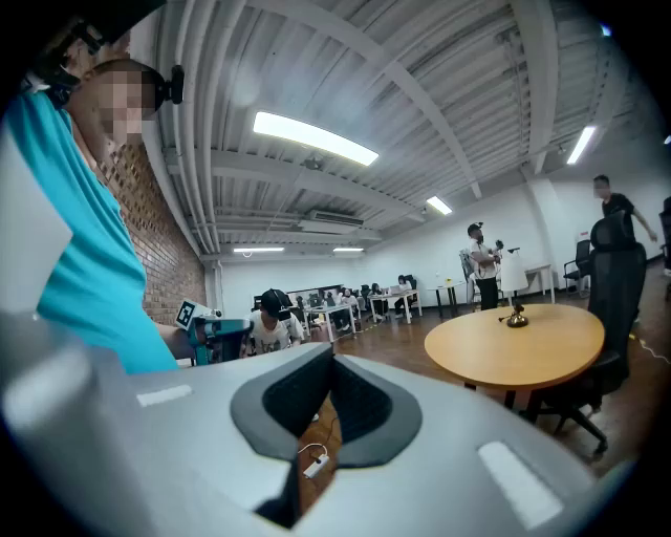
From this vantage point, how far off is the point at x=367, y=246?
approx. 5173 millimeters
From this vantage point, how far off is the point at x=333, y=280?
approx. 4829 millimeters
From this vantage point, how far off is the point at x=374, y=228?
approx. 4883 millimeters
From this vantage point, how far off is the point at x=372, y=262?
approx. 5122 millimeters
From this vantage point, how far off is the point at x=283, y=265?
approx. 4656 millimeters
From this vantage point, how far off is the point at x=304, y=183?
approx. 2352 millimeters
